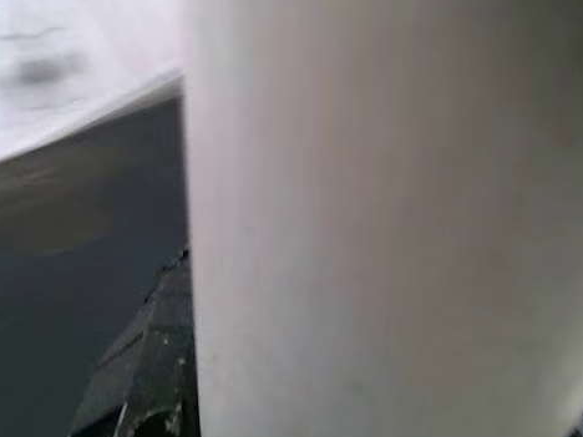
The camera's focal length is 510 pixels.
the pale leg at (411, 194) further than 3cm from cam yes
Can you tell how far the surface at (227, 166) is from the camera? around 5.0cm
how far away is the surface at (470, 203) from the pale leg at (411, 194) around 0.5cm
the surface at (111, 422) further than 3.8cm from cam yes
